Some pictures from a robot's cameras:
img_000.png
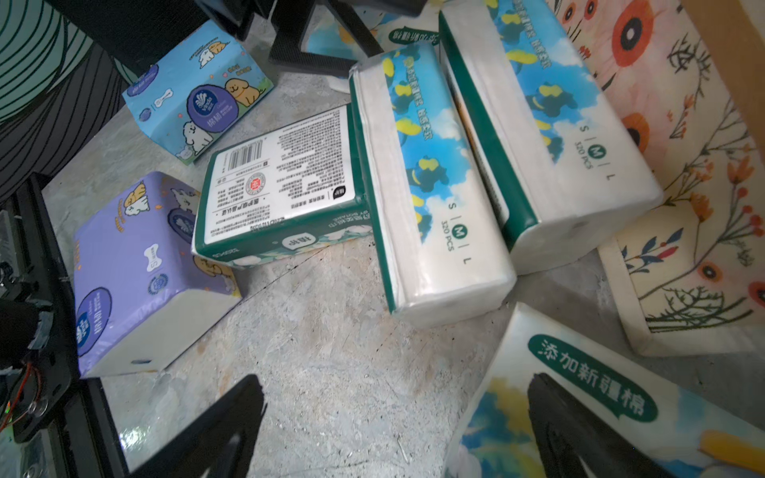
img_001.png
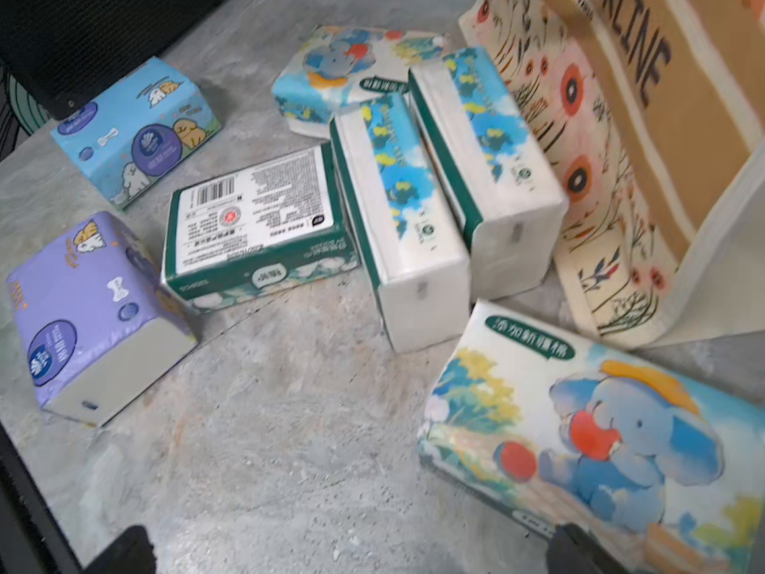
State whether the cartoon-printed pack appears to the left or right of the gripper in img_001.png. Right
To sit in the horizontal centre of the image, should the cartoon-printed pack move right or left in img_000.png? Right
